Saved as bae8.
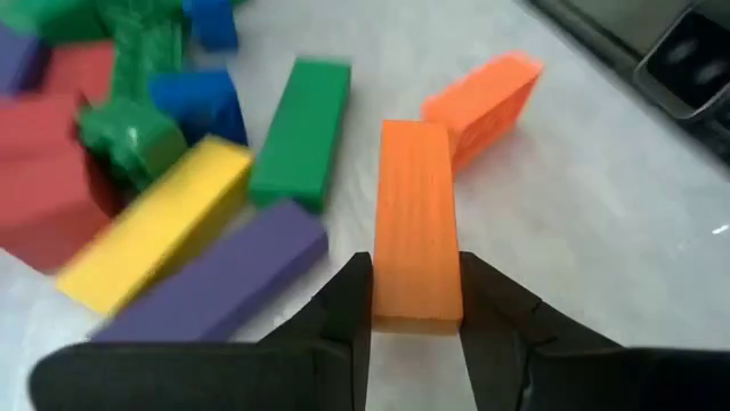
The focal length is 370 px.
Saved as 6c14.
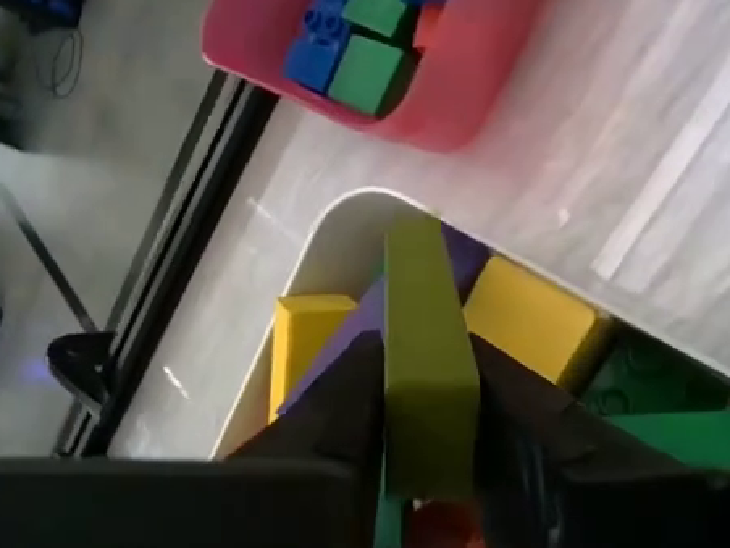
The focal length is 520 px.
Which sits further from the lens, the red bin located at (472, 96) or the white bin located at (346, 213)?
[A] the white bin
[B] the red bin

[B]

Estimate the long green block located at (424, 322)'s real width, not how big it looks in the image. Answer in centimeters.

1.5 cm

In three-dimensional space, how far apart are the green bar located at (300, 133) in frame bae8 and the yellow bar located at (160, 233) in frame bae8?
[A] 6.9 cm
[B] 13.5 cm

[A]

